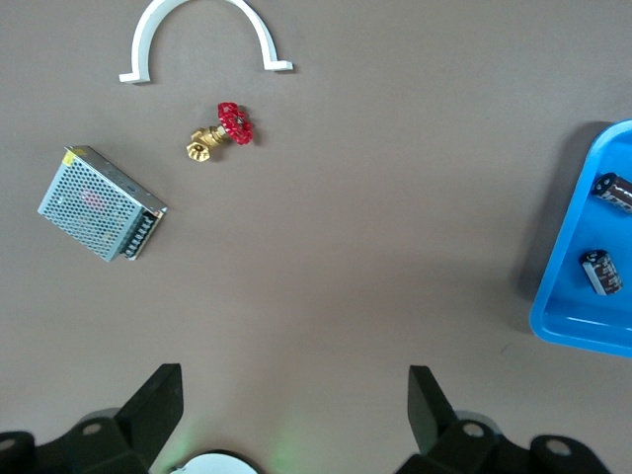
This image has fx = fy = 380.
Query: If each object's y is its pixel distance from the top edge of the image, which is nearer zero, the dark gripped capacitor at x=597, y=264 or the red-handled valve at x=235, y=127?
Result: The red-handled valve
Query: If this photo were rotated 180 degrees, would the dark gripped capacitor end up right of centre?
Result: No
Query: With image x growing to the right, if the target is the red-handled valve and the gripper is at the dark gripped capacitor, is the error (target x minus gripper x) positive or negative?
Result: Negative
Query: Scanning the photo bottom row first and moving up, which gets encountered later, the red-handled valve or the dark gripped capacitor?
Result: The red-handled valve
